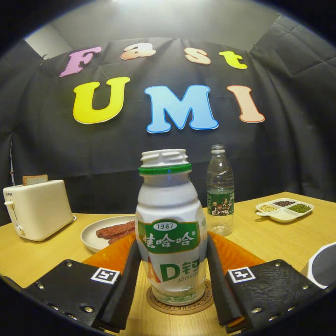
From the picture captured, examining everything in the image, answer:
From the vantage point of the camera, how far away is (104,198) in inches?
23.25

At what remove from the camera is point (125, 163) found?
612 millimetres

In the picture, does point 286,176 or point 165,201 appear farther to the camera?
point 286,176

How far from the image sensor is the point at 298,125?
59.7cm

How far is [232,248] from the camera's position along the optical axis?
3.64 inches

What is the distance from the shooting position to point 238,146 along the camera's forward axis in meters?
0.67

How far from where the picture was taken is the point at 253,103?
69.9 centimetres

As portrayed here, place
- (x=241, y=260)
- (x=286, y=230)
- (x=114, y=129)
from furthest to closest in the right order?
(x=114, y=129) → (x=286, y=230) → (x=241, y=260)

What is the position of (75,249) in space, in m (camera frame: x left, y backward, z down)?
(0.181, -0.214, 0.174)

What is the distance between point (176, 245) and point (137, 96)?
72.2 centimetres

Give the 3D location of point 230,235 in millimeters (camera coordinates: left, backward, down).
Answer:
(-119, -254, 150)

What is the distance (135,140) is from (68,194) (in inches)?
16.06

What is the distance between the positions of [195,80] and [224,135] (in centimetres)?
37.8

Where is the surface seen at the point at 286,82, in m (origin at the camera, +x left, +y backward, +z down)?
(-0.740, -0.588, -0.641)

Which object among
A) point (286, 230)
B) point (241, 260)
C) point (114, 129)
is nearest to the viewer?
point (241, 260)

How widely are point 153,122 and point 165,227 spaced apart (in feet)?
2.01

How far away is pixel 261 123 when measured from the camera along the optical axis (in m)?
0.70

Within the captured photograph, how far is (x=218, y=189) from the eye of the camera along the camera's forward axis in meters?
0.26

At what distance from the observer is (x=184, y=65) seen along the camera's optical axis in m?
0.69

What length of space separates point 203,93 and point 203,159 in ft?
1.30

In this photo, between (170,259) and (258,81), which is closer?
(170,259)

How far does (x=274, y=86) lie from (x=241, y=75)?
0.23 metres

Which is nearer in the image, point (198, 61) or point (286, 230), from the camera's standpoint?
point (286, 230)
